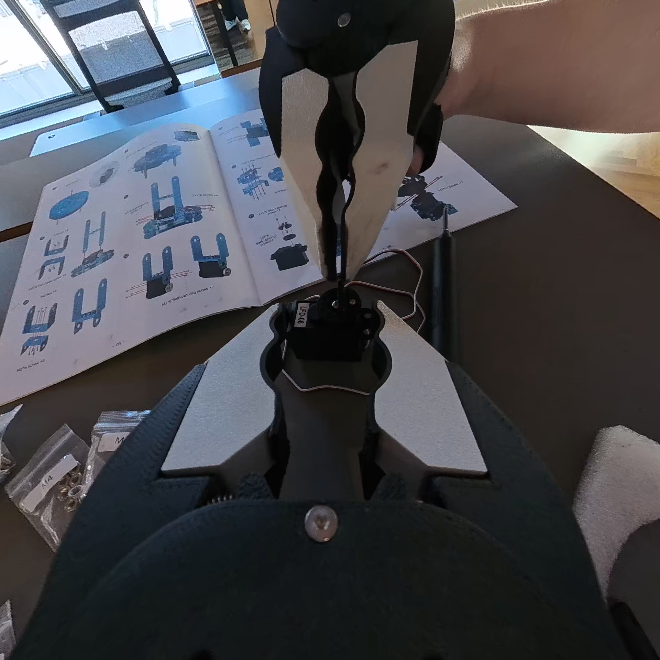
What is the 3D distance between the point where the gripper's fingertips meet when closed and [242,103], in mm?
370

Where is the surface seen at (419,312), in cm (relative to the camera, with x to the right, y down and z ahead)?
(5.9, -1.1, 18.2)

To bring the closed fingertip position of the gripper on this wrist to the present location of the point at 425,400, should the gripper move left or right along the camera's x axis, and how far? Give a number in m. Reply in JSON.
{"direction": "right", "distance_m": 0.028}

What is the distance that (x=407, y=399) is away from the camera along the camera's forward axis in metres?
0.079

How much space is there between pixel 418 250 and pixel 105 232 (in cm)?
28.1

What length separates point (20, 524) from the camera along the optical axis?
5.98 inches

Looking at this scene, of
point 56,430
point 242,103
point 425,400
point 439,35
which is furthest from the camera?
point 242,103

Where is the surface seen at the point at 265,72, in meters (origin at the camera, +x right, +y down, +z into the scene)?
(-0.032, -0.129, 0.139)

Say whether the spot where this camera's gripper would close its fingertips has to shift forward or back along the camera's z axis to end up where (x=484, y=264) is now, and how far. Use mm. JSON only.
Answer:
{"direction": "forward", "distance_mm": 40}

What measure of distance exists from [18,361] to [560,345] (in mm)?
368

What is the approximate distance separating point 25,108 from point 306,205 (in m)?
3.841

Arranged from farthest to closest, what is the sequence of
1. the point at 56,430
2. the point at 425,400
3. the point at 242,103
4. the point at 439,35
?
1. the point at 242,103
2. the point at 56,430
3. the point at 439,35
4. the point at 425,400

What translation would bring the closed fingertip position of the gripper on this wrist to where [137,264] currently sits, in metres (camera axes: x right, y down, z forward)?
(-0.157, -0.039, 0.074)

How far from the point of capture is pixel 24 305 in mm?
234

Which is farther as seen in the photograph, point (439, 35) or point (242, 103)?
point (242, 103)

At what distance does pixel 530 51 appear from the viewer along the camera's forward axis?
16.2 cm

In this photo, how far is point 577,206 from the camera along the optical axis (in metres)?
0.206

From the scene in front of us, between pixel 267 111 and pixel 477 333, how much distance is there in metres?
0.167

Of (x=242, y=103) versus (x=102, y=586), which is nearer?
(x=102, y=586)

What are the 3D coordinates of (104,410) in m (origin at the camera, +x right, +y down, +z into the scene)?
(-0.145, 0.052, 0.178)

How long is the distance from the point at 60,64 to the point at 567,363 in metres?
3.709

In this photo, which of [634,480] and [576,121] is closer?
[634,480]

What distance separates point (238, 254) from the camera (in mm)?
225

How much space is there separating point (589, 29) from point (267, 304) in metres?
0.248

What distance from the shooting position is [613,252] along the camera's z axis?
0.183 metres

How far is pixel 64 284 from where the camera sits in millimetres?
238

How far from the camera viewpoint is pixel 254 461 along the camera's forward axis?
69mm
